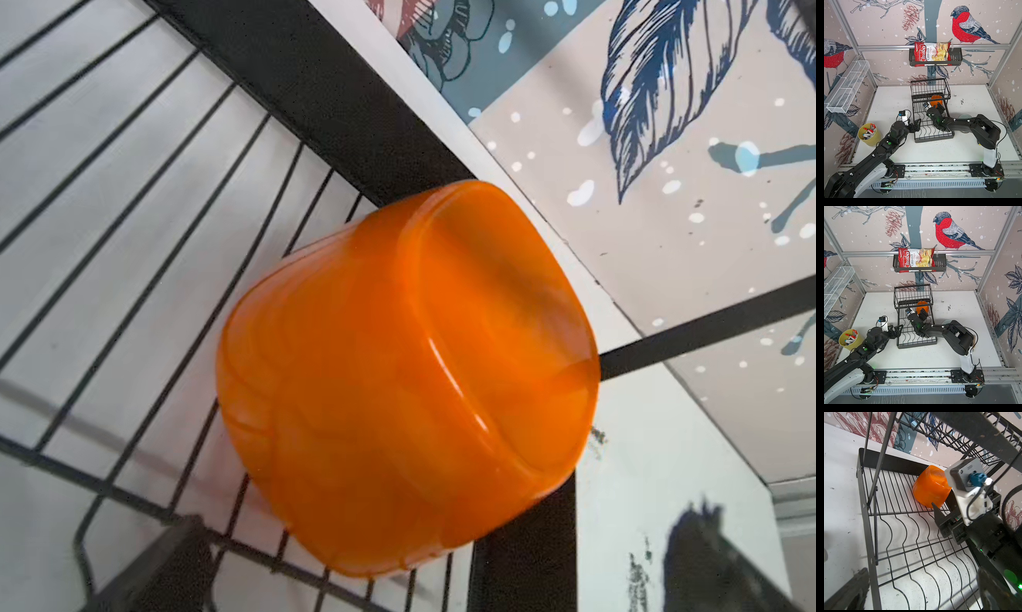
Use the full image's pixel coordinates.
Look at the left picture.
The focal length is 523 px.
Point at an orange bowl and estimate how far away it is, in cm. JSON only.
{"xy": [393, 379], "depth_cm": 12.9}
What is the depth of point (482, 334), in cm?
14.2
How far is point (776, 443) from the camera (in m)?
0.590
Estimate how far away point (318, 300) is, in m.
0.146
